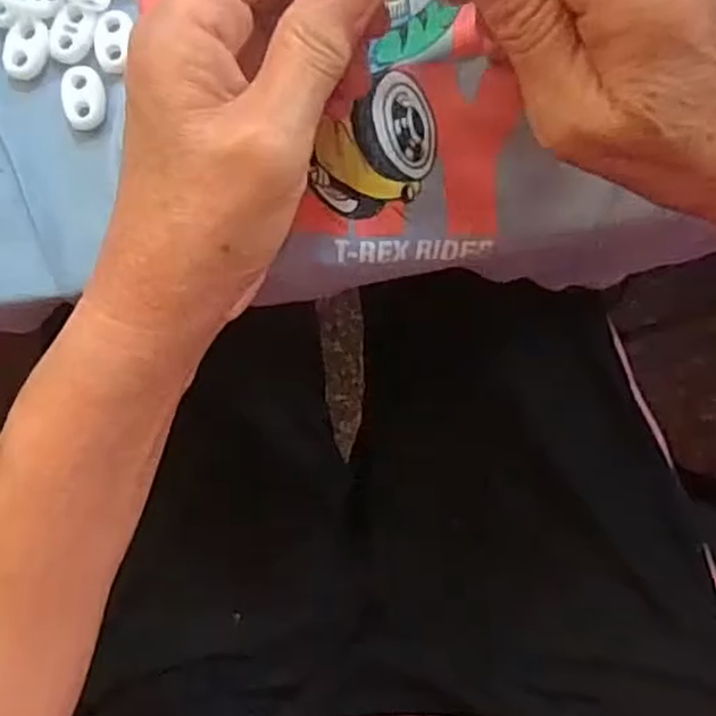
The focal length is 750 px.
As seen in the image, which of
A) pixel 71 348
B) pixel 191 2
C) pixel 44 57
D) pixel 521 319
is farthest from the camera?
pixel 521 319

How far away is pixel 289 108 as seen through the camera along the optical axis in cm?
19.7

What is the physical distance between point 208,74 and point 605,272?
241 millimetres

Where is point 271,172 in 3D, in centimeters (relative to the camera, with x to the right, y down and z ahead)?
(-2.3, -5.0, 19.5)

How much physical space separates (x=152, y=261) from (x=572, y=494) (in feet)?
0.910

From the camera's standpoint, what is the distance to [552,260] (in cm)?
38.3

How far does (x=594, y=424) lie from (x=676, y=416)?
49.1 centimetres

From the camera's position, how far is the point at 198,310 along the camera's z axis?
0.215m

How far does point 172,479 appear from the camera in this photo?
397mm

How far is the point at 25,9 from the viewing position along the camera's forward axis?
0.791 ft

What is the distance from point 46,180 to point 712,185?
0.692 ft

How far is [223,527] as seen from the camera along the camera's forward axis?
400mm

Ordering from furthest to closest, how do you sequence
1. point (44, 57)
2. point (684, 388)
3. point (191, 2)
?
point (684, 388) → point (44, 57) → point (191, 2)

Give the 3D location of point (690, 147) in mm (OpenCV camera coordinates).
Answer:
(86, -57, 208)

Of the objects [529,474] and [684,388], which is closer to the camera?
[529,474]

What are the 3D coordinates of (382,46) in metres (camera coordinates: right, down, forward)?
(0.009, -0.113, 0.264)

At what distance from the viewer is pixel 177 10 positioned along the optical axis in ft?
0.632

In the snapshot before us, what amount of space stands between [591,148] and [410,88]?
8.0 cm

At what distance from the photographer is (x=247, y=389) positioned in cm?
41.1

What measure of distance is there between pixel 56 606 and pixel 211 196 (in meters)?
0.146

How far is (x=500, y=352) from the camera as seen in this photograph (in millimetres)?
417

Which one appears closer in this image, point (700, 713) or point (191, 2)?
point (191, 2)

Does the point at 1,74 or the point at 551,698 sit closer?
the point at 1,74
